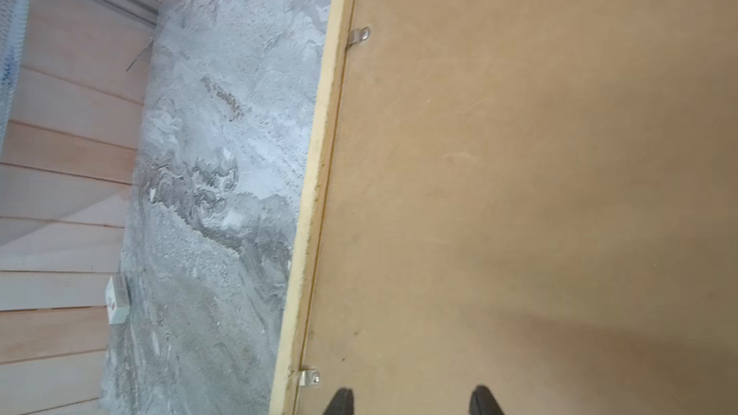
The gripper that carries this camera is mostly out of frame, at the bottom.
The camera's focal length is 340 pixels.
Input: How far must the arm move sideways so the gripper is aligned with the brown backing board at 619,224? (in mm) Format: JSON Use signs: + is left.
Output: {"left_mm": -74}
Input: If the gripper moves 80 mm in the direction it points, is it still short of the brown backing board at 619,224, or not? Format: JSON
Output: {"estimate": false}
